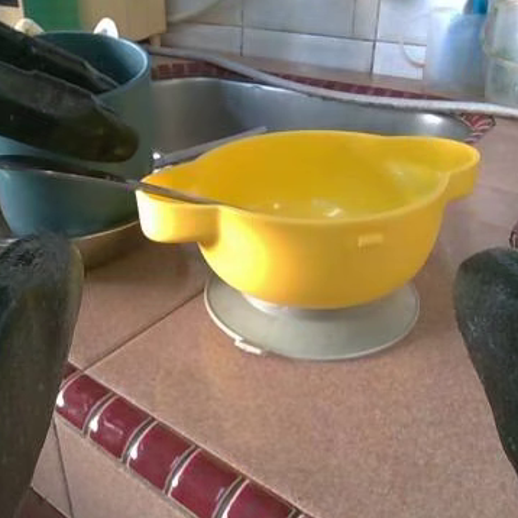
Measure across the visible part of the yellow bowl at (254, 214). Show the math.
Real span ~ 11.4 cm
Endpoints: (140, 208), (439, 226)
Span in the image = sqrt((439 - 140)**2 + (226 - 208)**2) = 300 px
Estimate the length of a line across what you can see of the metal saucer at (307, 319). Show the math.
Real span ~ 8.5 cm
Endpoints: (211, 315), (413, 324)
Span in the image = sqrt((413 - 211)**2 + (324 - 315)**2) = 202 px
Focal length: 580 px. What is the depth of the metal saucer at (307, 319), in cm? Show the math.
Depth = focal length * real span / span in the image = 580 * 8.5 / 202 = 24.4 cm
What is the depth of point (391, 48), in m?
0.668
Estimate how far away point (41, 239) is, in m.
0.093
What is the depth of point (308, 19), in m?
0.717
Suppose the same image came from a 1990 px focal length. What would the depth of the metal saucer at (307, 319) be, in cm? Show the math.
Depth = focal length * real span / span in the image = 1990 * 8.5 / 202 = 83.7 cm
